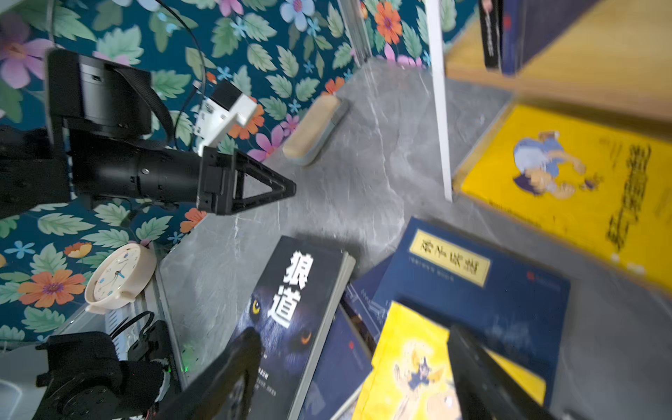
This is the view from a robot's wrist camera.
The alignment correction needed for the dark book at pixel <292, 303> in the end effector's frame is 3.1 inches to the left and 6.9 inches down.
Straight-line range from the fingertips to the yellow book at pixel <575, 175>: 12.9 inches.
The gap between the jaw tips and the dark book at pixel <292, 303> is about 10.1 inches.
